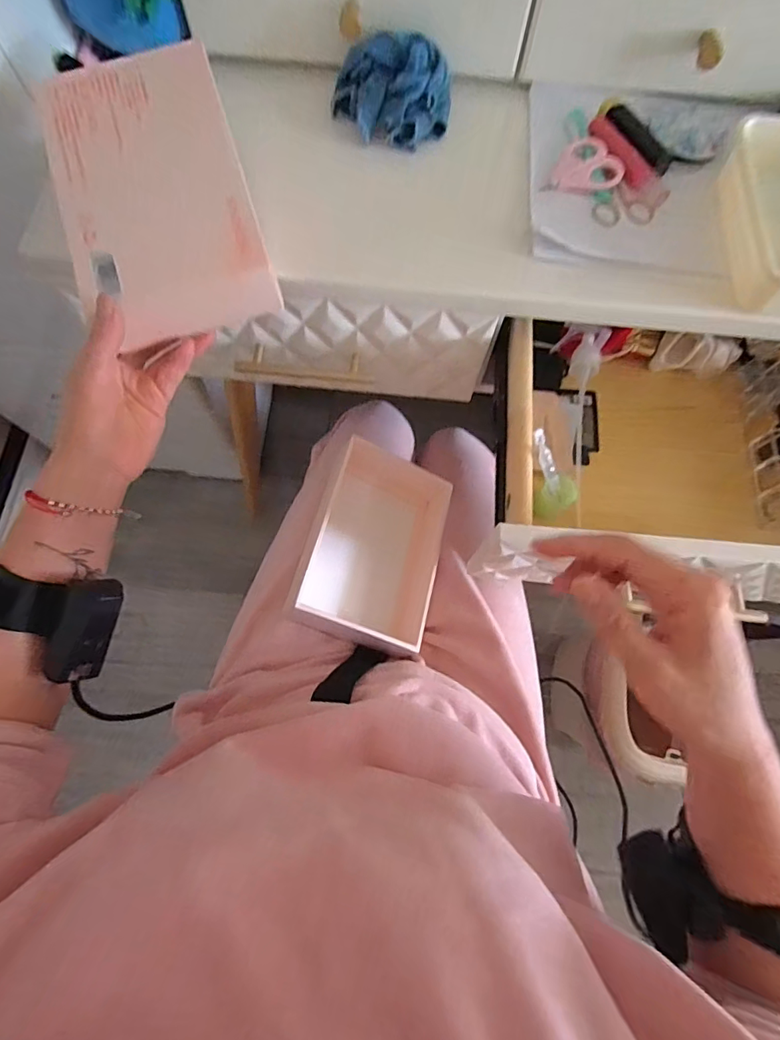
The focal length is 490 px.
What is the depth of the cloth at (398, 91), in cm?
42.3
